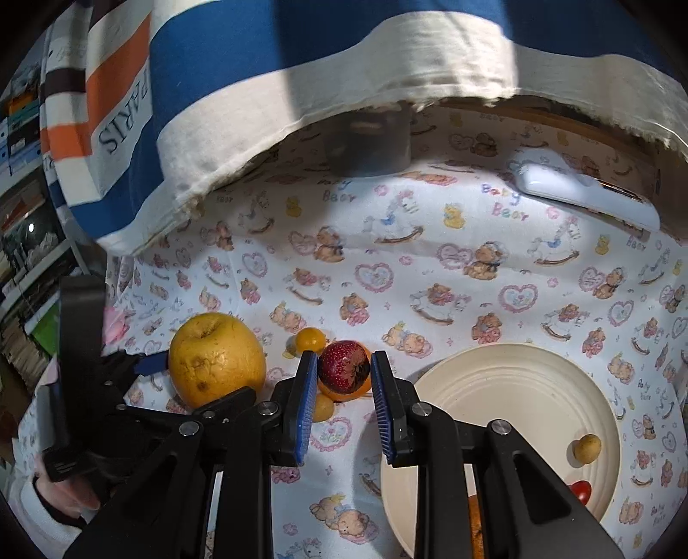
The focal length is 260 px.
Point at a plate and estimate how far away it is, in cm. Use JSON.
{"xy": [526, 385], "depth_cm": 17.4}
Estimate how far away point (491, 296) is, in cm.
20.2
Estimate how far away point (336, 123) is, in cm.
18.3
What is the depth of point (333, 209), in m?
0.21
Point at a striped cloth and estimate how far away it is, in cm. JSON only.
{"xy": [161, 97], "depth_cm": 8.8}
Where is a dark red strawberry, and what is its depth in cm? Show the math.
Pixel: (342, 361)
Opposite edges: (344, 340), (344, 393)
Span in pixels = 393 - 340 = 53 px
True span ~ 2.5 cm
Distance = focal length * true span / span in pixels = 260 * 2.5 / 53 = 12.3 cm
